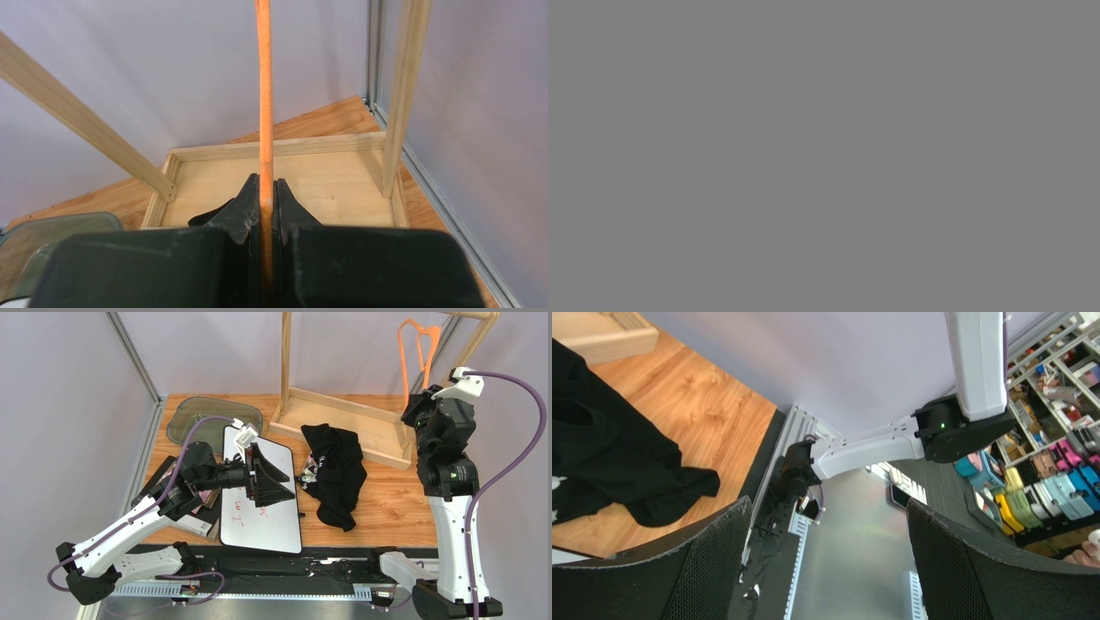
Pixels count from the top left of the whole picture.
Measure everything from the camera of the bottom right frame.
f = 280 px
Prompt: How much approach distance remains between the fingertips and the crumpled black cloth t-shirt seen at (609, 459)?
Response: 168 millimeters

Prompt: lateral offset of the crumpled black cloth t-shirt seen at (609, 459) from the gripper fingers?
Response: Left 304 millimeters

